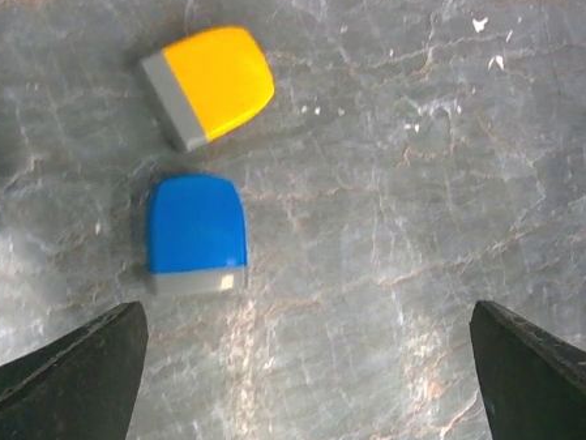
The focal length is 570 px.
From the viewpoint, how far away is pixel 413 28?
31.2 cm

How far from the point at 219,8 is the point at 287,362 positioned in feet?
0.582

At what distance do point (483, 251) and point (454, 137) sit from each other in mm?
70

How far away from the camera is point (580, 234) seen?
0.365 m

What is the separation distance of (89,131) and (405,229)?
17.0cm

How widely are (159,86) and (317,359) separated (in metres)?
0.157

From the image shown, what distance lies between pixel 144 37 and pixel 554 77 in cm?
24.9

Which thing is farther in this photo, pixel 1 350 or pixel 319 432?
pixel 319 432

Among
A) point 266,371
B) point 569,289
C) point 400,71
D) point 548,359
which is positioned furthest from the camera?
point 569,289

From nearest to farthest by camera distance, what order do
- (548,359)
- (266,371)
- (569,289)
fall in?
1. (548,359)
2. (266,371)
3. (569,289)

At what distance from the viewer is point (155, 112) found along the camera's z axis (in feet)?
0.859

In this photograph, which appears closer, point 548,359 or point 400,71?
point 548,359

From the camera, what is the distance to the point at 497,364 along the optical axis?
124 mm

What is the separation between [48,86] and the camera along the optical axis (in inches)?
9.68

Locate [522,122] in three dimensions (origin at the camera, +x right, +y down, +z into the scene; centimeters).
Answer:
(14.1, -6.0, 34.3)

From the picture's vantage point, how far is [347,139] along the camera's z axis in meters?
0.299

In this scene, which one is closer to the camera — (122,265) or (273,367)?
(122,265)

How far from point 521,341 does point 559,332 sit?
0.286 m

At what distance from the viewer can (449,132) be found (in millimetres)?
323

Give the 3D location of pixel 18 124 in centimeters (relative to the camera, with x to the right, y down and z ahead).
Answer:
(-11.5, -4.0, 24.2)

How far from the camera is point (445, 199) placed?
324 millimetres

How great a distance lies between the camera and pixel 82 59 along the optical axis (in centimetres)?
25.0

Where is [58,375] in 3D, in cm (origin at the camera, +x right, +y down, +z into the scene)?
(-4.1, 2.7, 9.8)
